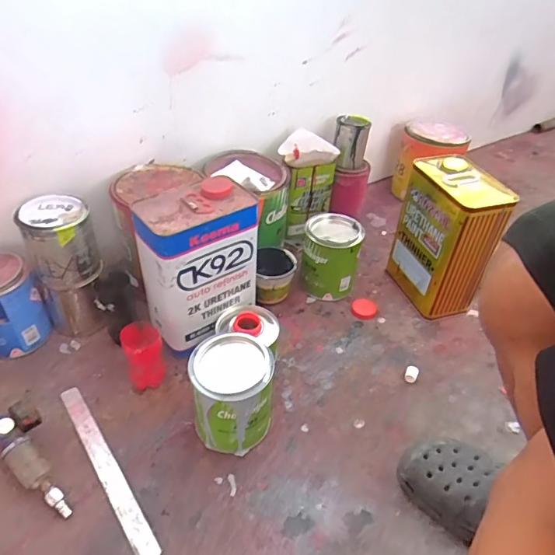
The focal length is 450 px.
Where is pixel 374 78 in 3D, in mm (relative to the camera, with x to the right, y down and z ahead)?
(260, -535, 1219)

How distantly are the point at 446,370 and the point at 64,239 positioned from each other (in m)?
0.636

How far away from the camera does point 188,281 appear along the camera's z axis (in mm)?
666

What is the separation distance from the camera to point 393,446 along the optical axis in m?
0.645

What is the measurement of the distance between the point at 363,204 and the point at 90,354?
0.715m

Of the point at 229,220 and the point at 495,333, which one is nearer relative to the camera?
the point at 495,333

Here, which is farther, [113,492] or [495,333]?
[113,492]

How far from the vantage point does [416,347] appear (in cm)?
79.6

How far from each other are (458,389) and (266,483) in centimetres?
34.5

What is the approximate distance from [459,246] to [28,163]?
71.3cm

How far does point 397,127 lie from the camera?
1.222m

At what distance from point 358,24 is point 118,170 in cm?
53.3

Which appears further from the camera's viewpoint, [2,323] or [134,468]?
[2,323]

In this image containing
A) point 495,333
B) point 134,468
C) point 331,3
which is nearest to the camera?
point 495,333

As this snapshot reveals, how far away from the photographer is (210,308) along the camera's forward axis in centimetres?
72.4

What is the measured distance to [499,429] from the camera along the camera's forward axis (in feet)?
2.241

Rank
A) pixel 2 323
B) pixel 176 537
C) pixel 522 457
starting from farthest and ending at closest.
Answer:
pixel 2 323
pixel 176 537
pixel 522 457

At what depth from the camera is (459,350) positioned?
2.635 ft

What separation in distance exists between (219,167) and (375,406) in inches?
20.71

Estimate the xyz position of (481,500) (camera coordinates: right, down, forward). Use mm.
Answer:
(242, 265, 539)

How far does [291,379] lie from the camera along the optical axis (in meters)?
0.729

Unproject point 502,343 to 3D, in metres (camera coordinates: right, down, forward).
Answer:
(0.162, 0.047, 0.327)

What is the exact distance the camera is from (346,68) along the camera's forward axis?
1.103m
